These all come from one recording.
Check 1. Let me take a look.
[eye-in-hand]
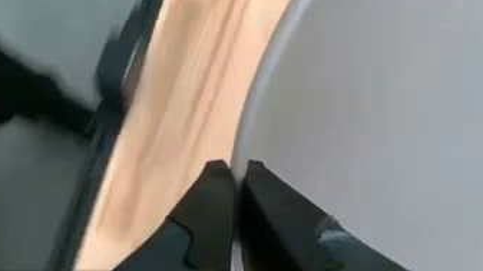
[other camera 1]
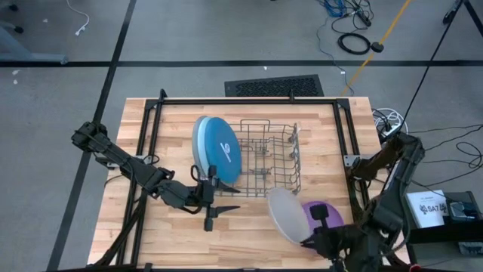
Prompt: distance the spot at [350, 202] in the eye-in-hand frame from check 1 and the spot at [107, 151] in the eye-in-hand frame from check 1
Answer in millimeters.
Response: 289

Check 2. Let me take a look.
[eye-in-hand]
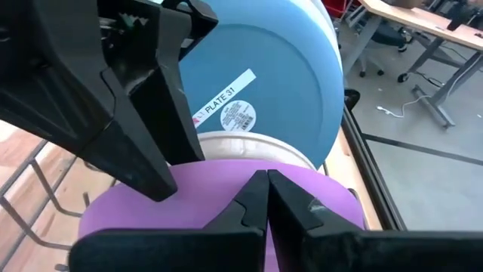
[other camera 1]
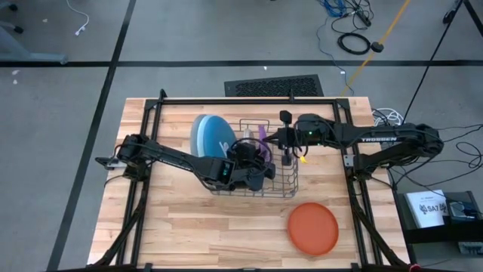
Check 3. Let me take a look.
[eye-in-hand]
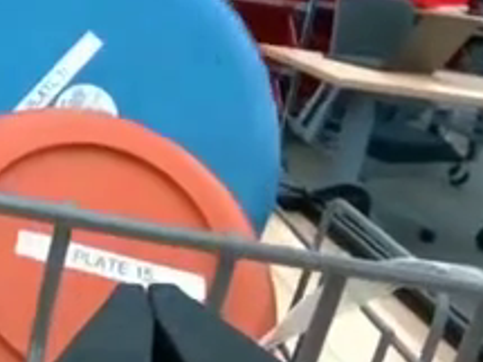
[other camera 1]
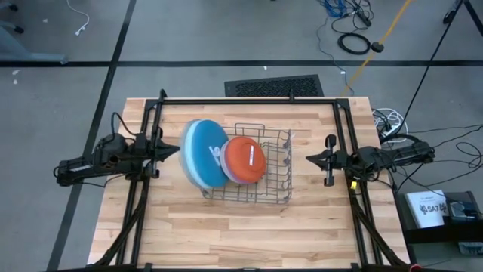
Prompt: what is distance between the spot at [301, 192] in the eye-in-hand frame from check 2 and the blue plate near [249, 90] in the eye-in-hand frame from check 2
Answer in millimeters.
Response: 166

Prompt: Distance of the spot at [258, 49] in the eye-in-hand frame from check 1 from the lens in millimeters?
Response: 439

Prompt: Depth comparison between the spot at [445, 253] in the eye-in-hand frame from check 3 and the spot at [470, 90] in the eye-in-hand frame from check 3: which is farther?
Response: spot at [445, 253] in the eye-in-hand frame from check 3

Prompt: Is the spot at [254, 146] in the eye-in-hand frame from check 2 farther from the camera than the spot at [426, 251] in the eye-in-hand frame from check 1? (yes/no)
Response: yes

